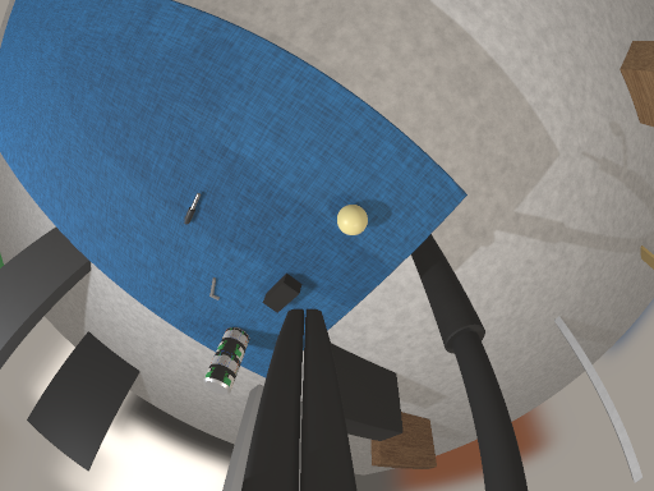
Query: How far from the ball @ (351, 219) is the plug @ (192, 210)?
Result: 23.9cm
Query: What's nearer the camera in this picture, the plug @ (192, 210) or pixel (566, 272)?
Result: the plug @ (192, 210)
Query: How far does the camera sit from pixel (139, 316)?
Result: 174.3cm
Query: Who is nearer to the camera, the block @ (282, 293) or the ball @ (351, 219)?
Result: the ball
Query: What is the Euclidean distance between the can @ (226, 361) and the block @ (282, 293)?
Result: 17.3cm
